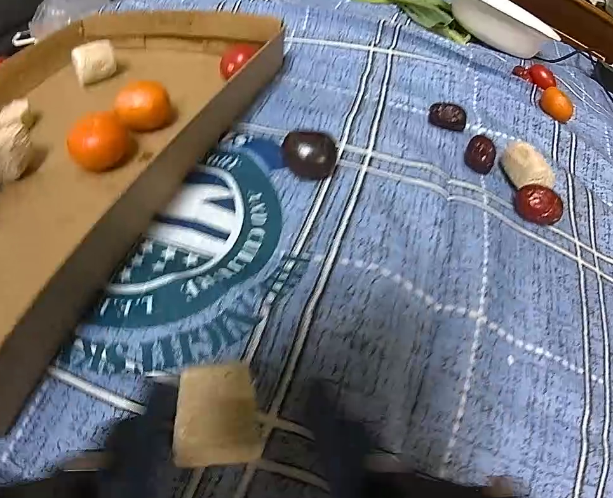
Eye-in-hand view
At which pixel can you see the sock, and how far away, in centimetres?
The camera can't see the sock from here.
Estimate depth: the blue plaid tablecloth at (525, 387). [centimetres]
13.7 centimetres or so.
Quick sanity check: the teal round emblem at (201, 254) more than 10 centimetres out from the camera?
Yes.
dist the tan block at (216, 414) to the surface at (350, 340), in centimetres?
Estimated: 6.0 centimetres.
